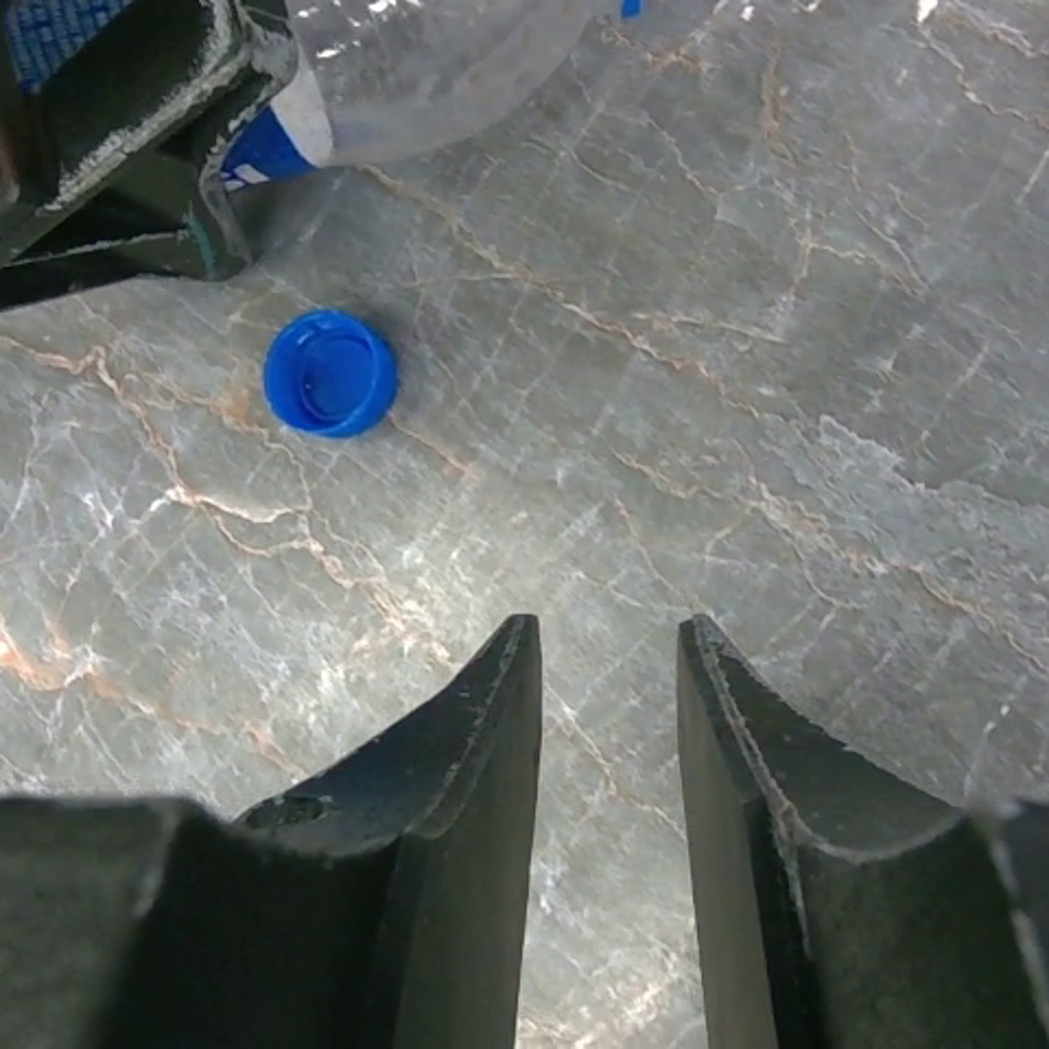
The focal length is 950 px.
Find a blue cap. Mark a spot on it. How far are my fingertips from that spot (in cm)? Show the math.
Where the fingertips would meet: at (608, 634), depth ≈ 15.0 cm
Blue cap: at (331, 366), depth ≈ 23.7 cm
Ahead = object depth - fingertip depth = 23.7 - 15.0 = 8.7 cm
Right of the fingertips ≈ -7.0 cm
Down from the fingertips ≈ -5.7 cm
Total distance = sqrt(ahead^2 + right^2 + down^2) = sqrt(8.7^2 + (-7.0)^2 + (-5.7)^2) = 12.5 cm
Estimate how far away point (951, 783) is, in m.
0.201
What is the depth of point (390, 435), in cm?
23.6
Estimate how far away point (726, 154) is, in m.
0.228
